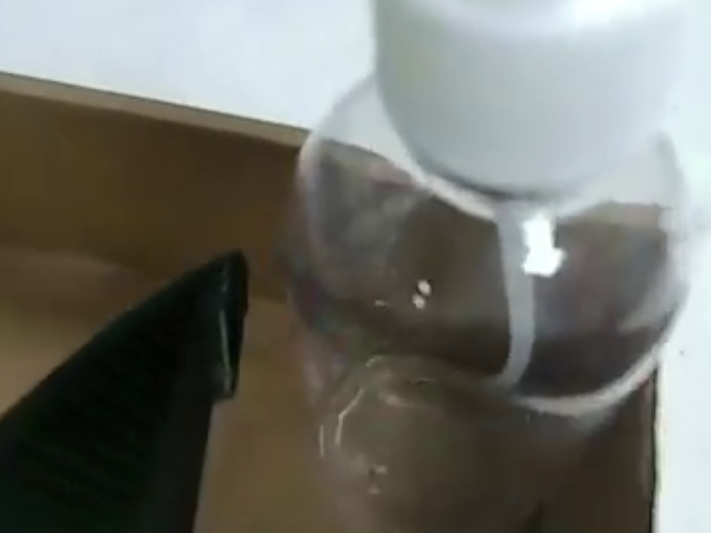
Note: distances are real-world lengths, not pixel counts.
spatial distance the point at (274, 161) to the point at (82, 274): 0.060 m.
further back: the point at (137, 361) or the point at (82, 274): The point at (82, 274).
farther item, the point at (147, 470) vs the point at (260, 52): The point at (260, 52).
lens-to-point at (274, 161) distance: 0.146 m.
